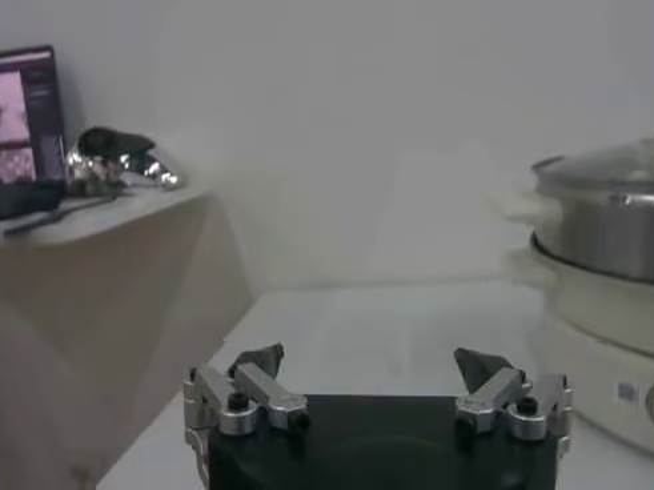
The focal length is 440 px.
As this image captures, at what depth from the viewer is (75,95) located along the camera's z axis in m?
0.836

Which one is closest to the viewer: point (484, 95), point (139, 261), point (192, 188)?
point (484, 95)

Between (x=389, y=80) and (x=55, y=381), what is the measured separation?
920 millimetres

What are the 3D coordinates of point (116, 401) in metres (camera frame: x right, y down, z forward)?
(-0.441, 0.329, 0.940)

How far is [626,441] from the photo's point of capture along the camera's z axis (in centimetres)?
33.1

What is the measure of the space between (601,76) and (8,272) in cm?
115.5

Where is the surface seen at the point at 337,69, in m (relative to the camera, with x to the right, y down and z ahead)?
(0.018, -0.283, 0.716)

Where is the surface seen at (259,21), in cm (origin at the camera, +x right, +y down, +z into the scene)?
(-11.0, -36.6, 73.2)

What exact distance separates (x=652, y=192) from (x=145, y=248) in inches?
31.75

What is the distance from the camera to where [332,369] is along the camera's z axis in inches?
19.93

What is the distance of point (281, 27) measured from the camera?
28.51 inches

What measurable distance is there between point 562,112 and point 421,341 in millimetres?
421

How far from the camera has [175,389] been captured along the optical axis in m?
0.899

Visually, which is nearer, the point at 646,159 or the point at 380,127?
the point at 646,159

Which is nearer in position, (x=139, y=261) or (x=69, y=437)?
(x=139, y=261)

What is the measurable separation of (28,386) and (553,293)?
108.0cm

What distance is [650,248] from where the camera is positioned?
28.1 cm

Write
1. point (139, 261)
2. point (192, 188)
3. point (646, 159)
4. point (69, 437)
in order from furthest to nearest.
point (69, 437)
point (139, 261)
point (192, 188)
point (646, 159)

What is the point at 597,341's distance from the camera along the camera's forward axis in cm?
33.5

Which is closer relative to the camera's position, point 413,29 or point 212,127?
point 413,29

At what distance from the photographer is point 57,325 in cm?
93.7

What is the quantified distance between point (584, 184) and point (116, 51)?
0.800 meters

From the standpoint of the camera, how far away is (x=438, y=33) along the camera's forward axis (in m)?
0.673
